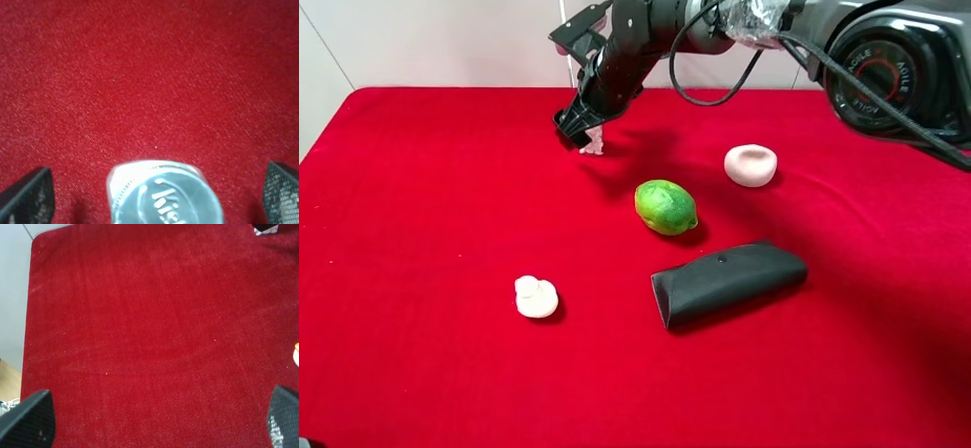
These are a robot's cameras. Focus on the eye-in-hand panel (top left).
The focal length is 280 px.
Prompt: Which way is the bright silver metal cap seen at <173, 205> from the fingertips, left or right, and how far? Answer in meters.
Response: Right 0.003 metres.

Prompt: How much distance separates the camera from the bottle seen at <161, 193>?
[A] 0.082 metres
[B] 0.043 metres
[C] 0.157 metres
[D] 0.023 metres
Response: [A] 0.082 metres

